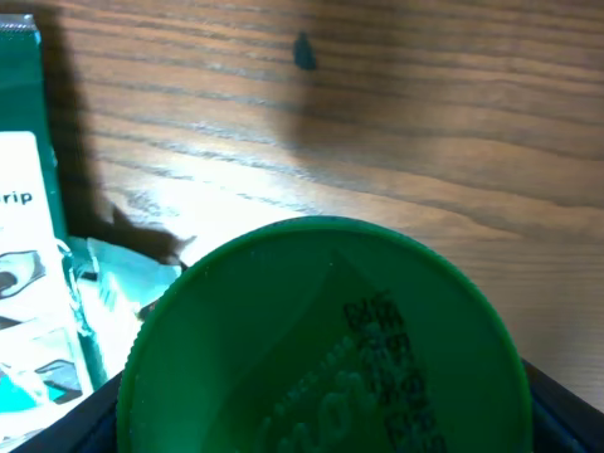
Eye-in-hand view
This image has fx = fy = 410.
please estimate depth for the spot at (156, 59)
approximately 0.184 meters

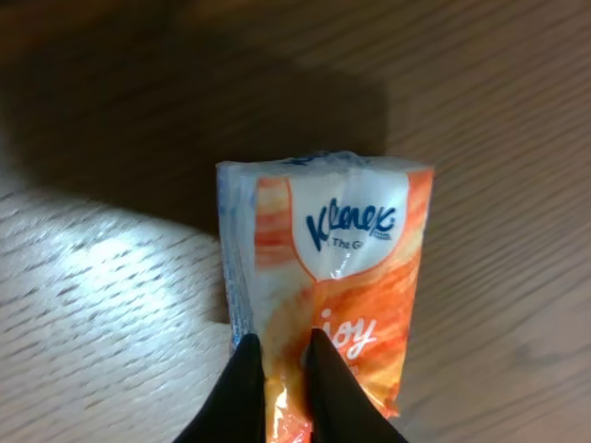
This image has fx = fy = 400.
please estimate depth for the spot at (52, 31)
approximately 0.076 meters

